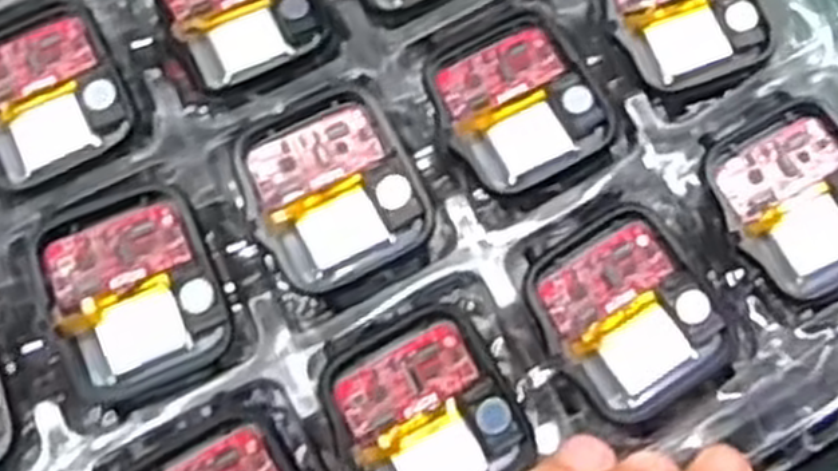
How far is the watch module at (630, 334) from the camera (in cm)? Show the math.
Endpoints: (577, 245), (684, 397)
Physical size ≈ 4.3 cm
Apparent size = √((684 − 577)² + (397 − 245)²) = 186 px
Focal length ≈ 1070 px
Distance from the camera = focal length × physical size / apparent size = 1070 × 4.3 / 186 = 24.7 cm
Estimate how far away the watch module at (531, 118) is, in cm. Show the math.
Endpoints: (484, 37), (554, 182)
Physical size ≈ 3.9 cm
Apparent size = √((554 − 484)² + (182 − 37)²) = 161 px
Distance from the camera = focal length × physical size / apparent size = 1070 × 3.9 / 161 = 25.9 cm
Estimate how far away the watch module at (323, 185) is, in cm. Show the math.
Endpoints: (296, 121), (373, 275)
Physical size ≈ 4.0 cm
Apparent size = √((373 − 296)² + (275 − 121)²) = 172 px
Distance from the camera = focal length × physical size / apparent size = 1070 × 4.0 / 172 = 24.9 cm
